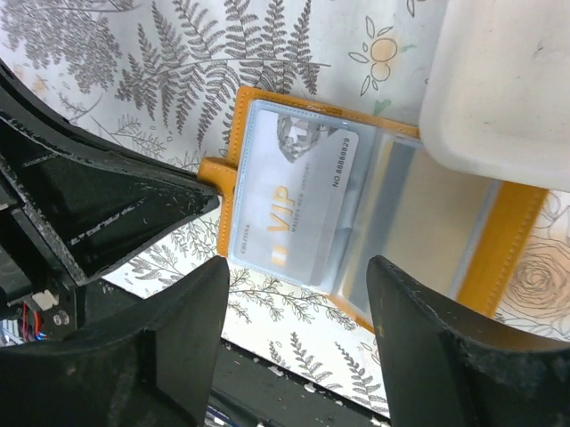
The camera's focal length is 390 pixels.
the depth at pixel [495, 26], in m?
about 0.156 meters

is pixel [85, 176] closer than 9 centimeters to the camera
nope

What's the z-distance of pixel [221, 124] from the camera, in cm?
about 23.9 centimeters

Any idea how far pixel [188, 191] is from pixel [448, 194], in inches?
about 5.1 inches

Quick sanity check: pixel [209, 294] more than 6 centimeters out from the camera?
yep

